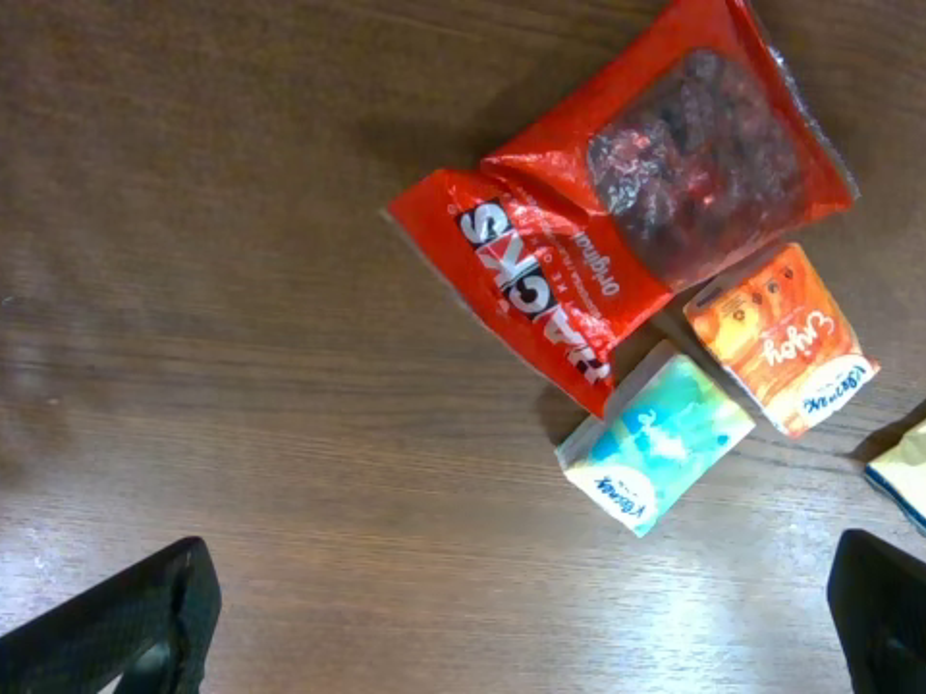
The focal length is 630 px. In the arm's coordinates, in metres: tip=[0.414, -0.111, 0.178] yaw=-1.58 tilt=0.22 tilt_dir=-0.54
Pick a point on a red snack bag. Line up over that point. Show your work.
Red snack bag: pixel (674, 166)
Going straight down, the gripper lands at: (481, 333)
Error right in the picture ≈ 0.071 m
Error up in the picture ≈ 0.063 m
Picture right, in the arm's axes = (cos(yaw), sin(yaw)) = (cos(-1.58), sin(-1.58)) = (-0.009, -1.000)
Picture up, in the arm's axes = (-sin(yaw), cos(yaw)) = (1.000, -0.009)
Move = error right * picture right + error up * picture up = 0.071 * (-0.009, -1.000) + 0.063 * (1.000, -0.009) = (0.062, -0.072) m
Target = tip + move = (0.414, -0.111) + (0.062, -0.072) = (0.476, -0.183) m
Length of the move = sqrt(0.062^2 + (-0.072)^2) = 0.095 m
Lined up already (within 0.02 m)? 0.095 >= 0.02, so no
